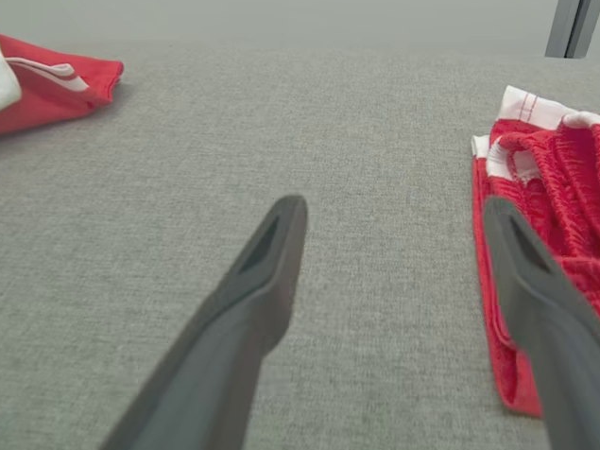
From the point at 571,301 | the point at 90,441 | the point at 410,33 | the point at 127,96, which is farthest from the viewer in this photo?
the point at 410,33

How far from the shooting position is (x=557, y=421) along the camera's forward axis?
0.205 ft

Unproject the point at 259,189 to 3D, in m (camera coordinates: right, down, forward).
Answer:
(-0.019, -0.018, 0.238)

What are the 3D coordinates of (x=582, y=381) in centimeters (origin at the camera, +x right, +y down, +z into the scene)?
(3.8, 2.2, 5.9)

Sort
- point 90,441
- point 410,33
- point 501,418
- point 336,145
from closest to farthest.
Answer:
point 501,418 → point 90,441 → point 336,145 → point 410,33

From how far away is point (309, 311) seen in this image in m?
0.185

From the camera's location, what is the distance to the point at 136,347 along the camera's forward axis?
0.615 feet

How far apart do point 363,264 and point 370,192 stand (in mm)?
45

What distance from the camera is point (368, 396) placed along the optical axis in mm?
160

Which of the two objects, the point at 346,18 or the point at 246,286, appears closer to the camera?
the point at 246,286

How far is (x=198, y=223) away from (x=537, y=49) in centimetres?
58.7

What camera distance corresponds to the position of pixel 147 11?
0.718 meters

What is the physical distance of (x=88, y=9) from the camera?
745 mm

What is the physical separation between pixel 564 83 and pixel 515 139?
0.473 feet

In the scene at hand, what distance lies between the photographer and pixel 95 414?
17.3 cm

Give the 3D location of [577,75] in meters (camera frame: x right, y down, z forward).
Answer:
(0.200, -0.108, 0.295)

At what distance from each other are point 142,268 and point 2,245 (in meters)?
0.069

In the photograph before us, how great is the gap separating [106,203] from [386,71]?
197 mm

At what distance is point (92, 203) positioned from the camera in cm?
24.7

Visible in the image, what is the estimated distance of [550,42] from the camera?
1.914 feet

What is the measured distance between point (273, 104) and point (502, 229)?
9.26 inches

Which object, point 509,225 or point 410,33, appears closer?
point 509,225

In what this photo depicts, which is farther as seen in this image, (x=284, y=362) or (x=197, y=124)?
(x=197, y=124)
